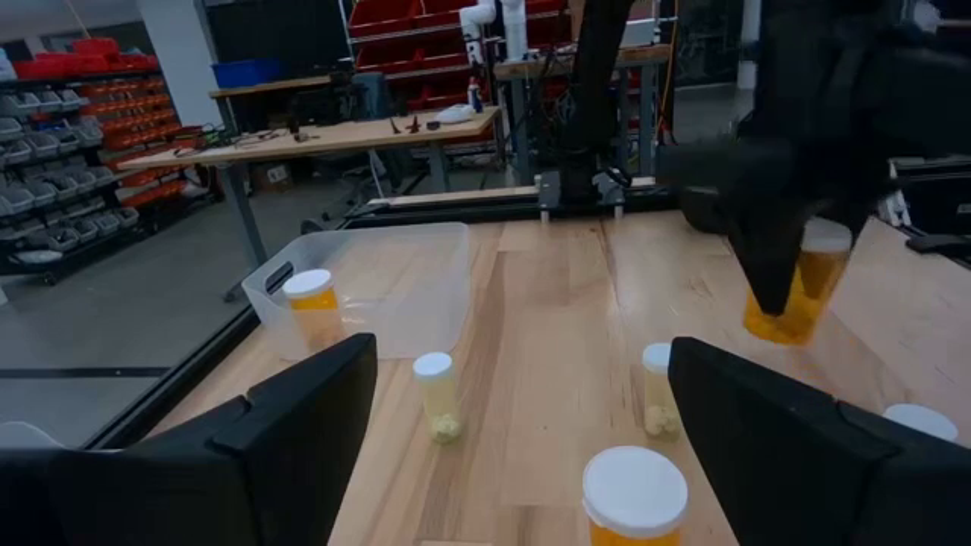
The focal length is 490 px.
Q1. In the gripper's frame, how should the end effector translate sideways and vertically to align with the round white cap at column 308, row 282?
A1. Left 7.0 inches, then down 4.0 inches

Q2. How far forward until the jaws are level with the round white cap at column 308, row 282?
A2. Roughly 12.8 inches

